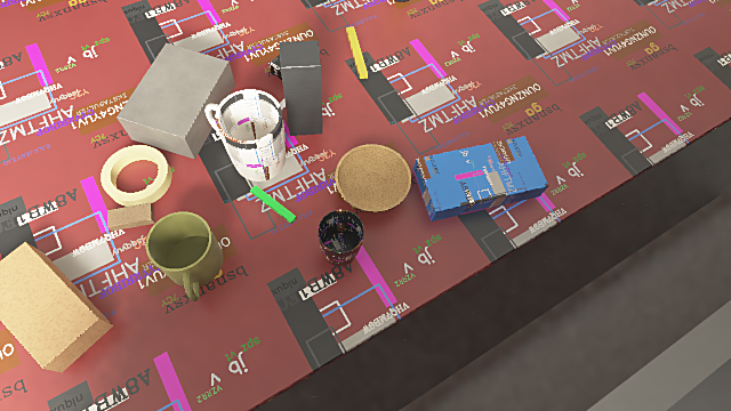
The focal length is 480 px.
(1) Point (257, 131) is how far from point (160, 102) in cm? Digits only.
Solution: 16.3
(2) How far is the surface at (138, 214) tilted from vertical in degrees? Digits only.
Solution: 89
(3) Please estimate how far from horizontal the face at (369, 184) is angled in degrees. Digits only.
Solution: 0
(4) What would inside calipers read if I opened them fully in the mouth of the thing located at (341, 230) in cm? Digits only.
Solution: 6.6
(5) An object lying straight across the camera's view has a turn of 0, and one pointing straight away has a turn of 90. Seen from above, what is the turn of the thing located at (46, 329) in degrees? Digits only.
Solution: 40
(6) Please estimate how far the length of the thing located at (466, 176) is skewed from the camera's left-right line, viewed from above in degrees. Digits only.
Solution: 15
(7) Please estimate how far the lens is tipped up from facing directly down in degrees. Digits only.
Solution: 25
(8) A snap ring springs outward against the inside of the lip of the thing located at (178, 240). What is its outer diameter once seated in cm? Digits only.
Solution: 8.3
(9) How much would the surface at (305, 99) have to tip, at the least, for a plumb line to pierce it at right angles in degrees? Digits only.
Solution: 90
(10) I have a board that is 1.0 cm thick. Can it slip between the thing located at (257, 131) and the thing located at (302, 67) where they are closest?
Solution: yes
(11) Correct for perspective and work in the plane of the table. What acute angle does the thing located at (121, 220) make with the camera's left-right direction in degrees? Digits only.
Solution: 13
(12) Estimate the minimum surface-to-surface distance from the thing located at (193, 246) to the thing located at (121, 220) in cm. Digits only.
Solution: 5.1
